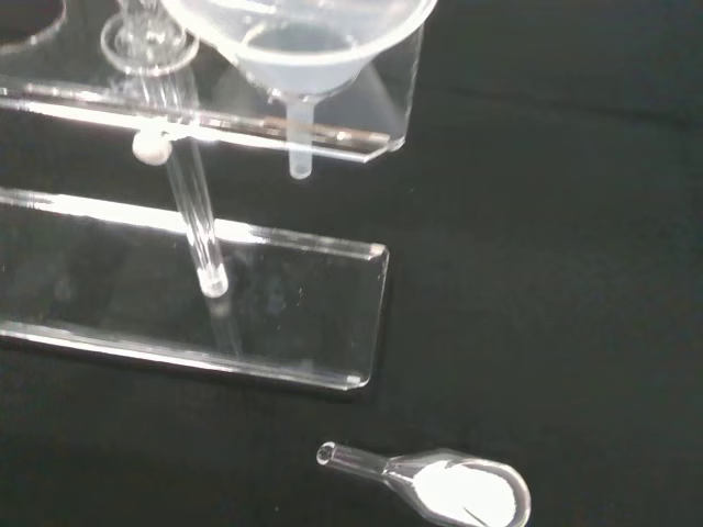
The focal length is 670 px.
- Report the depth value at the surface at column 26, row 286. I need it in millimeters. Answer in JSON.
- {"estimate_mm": 397}
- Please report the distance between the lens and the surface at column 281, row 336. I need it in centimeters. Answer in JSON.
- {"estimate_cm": 38.6}
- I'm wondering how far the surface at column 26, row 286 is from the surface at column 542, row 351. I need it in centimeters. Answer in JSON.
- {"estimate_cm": 30.3}
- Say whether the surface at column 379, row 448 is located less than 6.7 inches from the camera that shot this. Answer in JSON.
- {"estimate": false}
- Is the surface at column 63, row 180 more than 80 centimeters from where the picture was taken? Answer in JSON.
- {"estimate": false}
